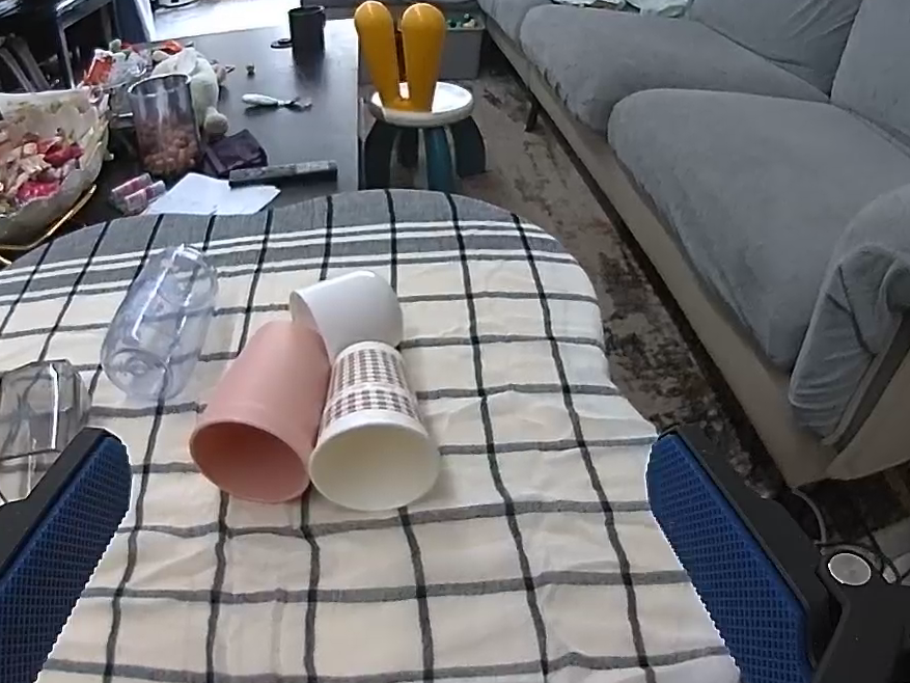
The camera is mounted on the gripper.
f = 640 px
**depth of the white paper cup at x=353, y=308
I need it in metres.**
0.430 m.

**How much jaw opening does the pink cup at x=260, y=463 require, in metres?**
0.064 m.

**How far away does the pink cup at x=260, y=463 sit from the point where this was shot, in metres?**
0.369 m.

